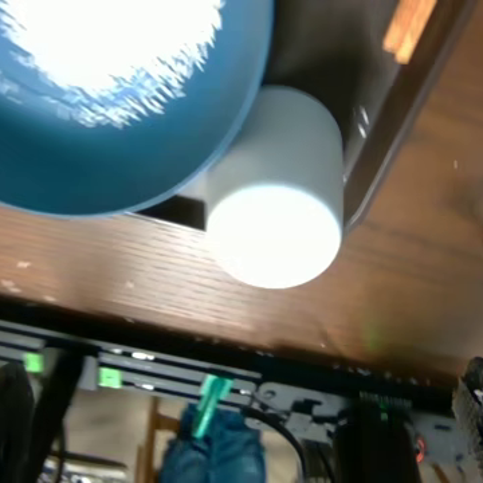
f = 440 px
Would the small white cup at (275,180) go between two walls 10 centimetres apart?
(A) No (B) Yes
(B) Yes
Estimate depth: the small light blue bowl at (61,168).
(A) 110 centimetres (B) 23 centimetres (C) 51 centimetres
(B) 23 centimetres
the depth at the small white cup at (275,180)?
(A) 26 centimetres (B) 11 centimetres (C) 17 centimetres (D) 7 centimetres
(C) 17 centimetres
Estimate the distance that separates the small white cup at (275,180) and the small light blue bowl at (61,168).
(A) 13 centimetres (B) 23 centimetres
(A) 13 centimetres
